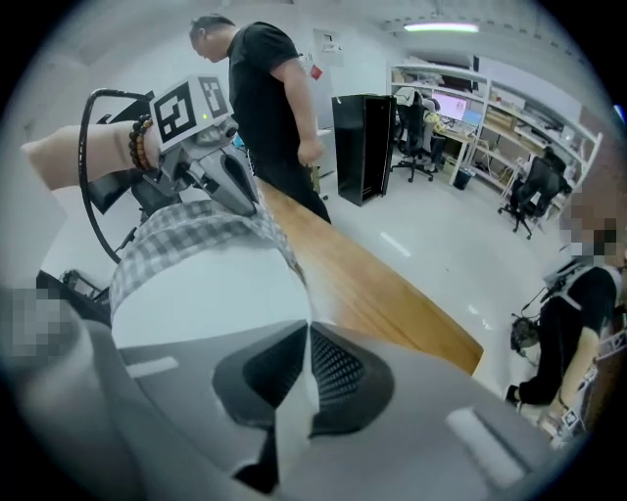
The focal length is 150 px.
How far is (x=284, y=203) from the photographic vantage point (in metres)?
0.498

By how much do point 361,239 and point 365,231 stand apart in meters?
0.101

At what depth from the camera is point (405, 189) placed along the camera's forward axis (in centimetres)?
163.3

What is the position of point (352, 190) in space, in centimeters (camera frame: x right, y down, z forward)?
(38.9, -58.4, 147.4)

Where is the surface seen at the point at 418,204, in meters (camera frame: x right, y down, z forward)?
(1.154, -0.463, 1.437)

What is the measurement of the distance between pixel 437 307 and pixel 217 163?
0.424 m

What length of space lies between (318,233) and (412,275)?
0.962 meters

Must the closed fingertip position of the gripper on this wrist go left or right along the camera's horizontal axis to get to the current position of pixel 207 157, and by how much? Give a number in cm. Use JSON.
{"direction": "left", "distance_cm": 12.9}

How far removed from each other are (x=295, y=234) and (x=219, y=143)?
269 mm

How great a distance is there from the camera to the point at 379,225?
1.340 metres

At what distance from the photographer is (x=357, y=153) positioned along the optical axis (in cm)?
113.4

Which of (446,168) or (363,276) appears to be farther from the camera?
(446,168)

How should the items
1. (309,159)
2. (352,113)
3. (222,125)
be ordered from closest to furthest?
(222,125) < (309,159) < (352,113)

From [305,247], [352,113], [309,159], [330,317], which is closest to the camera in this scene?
[330,317]

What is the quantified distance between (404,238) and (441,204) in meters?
0.835

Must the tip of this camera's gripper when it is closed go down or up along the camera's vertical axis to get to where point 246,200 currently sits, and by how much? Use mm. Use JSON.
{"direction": "up", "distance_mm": 121}

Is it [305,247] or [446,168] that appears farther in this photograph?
[446,168]

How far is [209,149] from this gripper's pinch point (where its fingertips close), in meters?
0.226

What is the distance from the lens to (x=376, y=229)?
1.315m

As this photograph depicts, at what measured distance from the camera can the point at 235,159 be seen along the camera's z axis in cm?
19.8

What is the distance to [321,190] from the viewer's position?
1.842 meters

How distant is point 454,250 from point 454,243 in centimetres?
10.1

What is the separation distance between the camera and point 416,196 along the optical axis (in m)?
1.533

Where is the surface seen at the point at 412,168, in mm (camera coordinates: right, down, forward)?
(1348, -1071, 1705)

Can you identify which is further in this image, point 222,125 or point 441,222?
point 441,222

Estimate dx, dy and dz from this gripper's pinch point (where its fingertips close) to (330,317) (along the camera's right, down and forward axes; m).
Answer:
(0.035, 0.070, 0.139)

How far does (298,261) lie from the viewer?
336 millimetres
